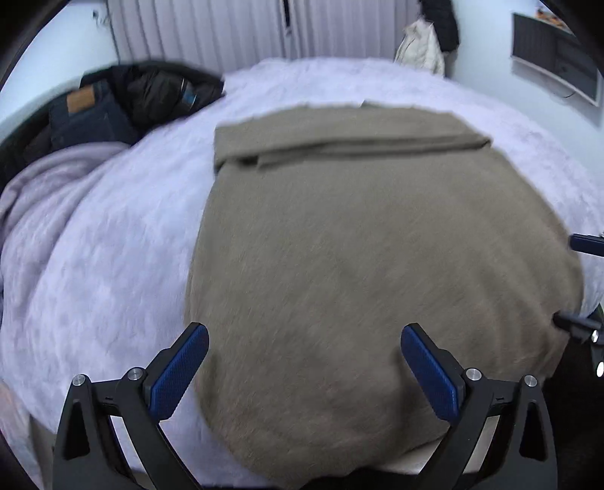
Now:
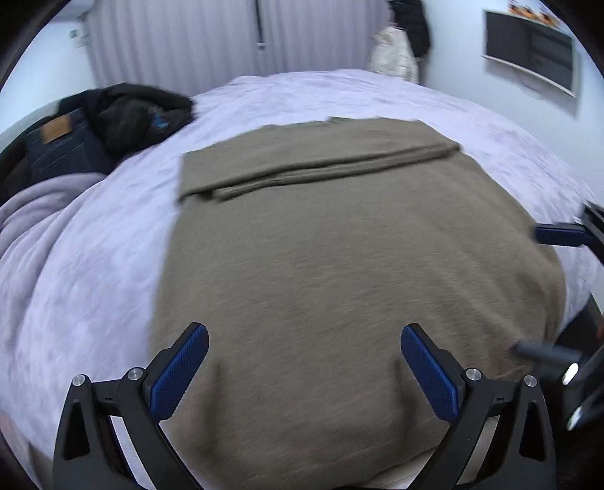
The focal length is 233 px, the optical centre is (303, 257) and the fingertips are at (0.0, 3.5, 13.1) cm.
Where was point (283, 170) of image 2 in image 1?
[321, 144]
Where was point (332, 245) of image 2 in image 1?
[364, 220]
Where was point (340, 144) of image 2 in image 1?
[376, 126]
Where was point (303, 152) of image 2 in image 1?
[343, 129]
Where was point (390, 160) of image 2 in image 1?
[425, 146]
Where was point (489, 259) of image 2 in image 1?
[514, 248]
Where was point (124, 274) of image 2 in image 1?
[155, 235]
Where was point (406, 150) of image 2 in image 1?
[440, 138]
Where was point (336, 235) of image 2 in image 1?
[369, 210]
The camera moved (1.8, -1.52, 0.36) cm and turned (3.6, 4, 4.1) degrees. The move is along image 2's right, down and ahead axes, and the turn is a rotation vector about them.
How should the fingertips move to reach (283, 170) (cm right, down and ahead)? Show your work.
Same point in image 1: (321, 144)
Lens distortion: too large to triangulate
Depth ~ 25.4 cm
Right of the camera ~ -2.4 cm
Down from the camera ~ -10.1 cm
From the fingertips = (right, down, depth) - fingertips = (-2.4, -10.1, 25.4) - (0.0, 3.5, 13.1) = (-2.4, -13.6, 12.3) cm
Would closing now pinch that exact spot? no
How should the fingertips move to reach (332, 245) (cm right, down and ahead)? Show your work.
Same point in image 1: (364, 220)
Lens distortion: too large to triangulate
Depth ~ 18.0 cm
Right of the camera = (x - centre x) * depth / focal length = (332 - 303) * 18.0 / 233 = 2.2 cm
Down from the camera = (y - centre y) * depth / focal length = (245 - 257) * 18.0 / 233 = -0.9 cm
From the fingertips = (right, down, depth) - fingertips = (2.2, -0.9, 18.0) - (0.0, 3.5, 13.1) = (2.2, -4.4, 4.9) cm
Would closing now pinch that exact spot? no
